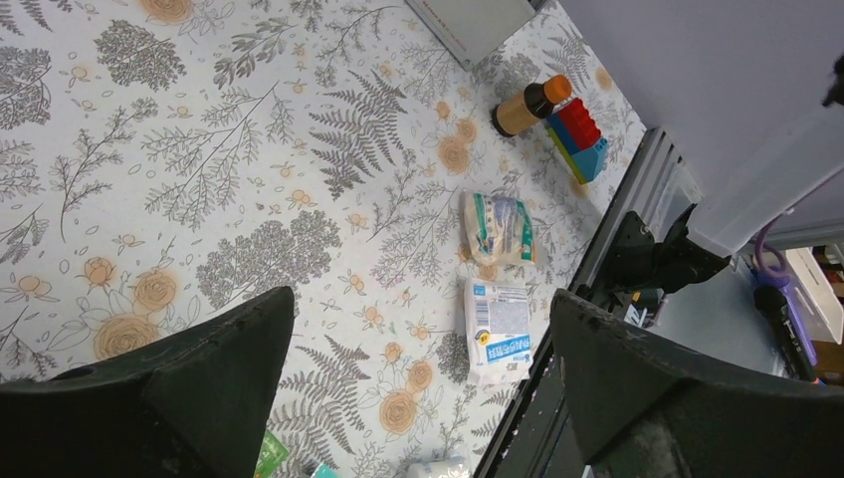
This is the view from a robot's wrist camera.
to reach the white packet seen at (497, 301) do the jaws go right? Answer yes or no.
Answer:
Yes
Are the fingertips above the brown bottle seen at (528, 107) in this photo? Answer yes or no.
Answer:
No.
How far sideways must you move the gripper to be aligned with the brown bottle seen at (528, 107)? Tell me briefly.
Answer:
Just about 12.6 centimeters to the right.
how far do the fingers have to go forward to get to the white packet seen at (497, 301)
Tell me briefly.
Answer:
Approximately 17.6 centimeters.
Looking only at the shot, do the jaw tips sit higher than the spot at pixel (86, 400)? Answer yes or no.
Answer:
Yes.
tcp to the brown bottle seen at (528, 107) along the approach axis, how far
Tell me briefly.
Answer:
36.6 centimeters from the fingertips.
